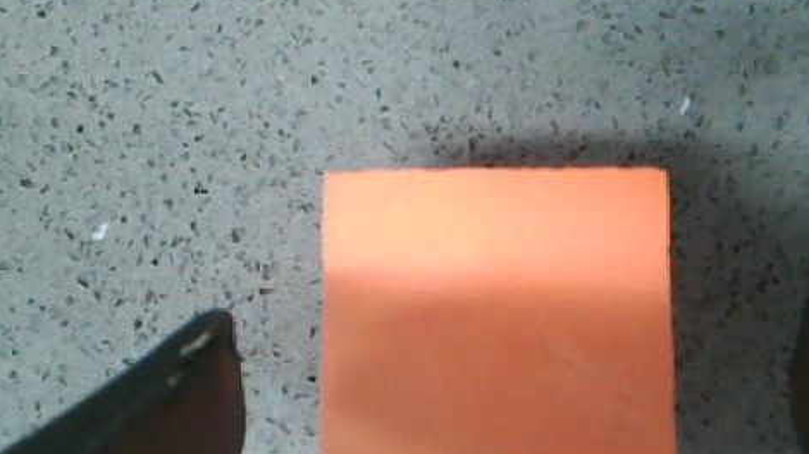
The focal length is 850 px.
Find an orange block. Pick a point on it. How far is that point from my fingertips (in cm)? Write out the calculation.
Where the fingertips would meet: at (537, 368), depth ≈ 11.7 cm
Orange block: at (500, 358), depth ≈ 14.1 cm
Forward = object depth − fingertip depth = 14.1 − 11.7 = 2.4 cm
Right of the fingertips ≈ -0.6 cm
Down from the fingertips ≈ 0.5 cm
Total distance = √(forward² + right² + down²) = √(2.4² + (-0.6)² + 0.5²) = 2.5 cm
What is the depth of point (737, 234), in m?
0.206
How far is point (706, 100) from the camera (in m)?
0.213
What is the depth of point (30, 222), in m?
0.203
